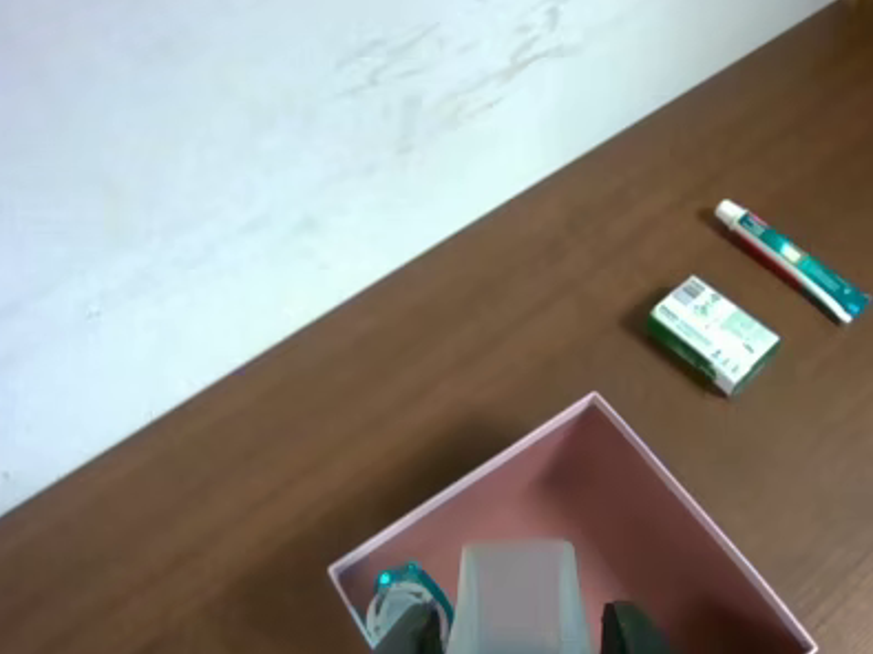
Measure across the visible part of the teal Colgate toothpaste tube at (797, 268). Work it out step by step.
Physical size ≈ 14.6 cm
Edge pixels: (717, 211), (861, 313)
Size in pixels = √((861 - 717)² + (313 - 211)²) = 176 px
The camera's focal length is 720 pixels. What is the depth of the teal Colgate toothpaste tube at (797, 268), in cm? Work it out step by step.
Distance = focal length × physical size / size in pixels = 720 × 14.6 / 176 = 59.7 cm
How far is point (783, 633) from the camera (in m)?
0.393
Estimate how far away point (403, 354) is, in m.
0.575
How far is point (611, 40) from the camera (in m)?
0.590
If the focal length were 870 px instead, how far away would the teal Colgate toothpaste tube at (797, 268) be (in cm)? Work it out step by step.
Distance = focal length × physical size / size in pixels = 870 × 14.6 / 176 = 72.2 cm
